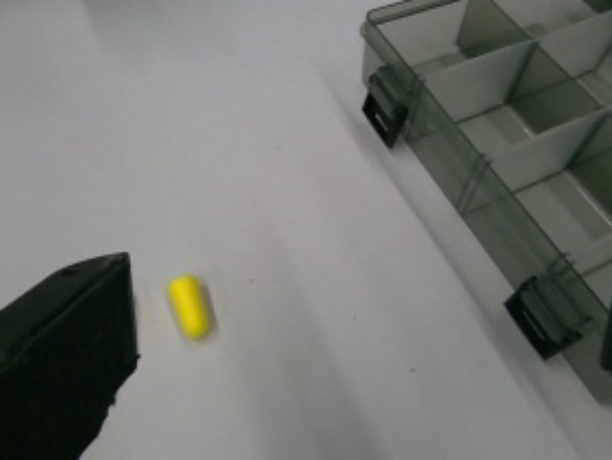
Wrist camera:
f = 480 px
Going straight from the surface at (x=149, y=7) to the surface at (x=473, y=78) covers 21 cm.
In camera coordinates, the box @ (x=606, y=133) has a depth of 20 cm.
From the look of it, the surface at (x=149, y=7) is 30 cm from the camera.
For the surface at (x=78, y=124) versus the surface at (x=40, y=248), closer to the camera is the surface at (x=40, y=248).
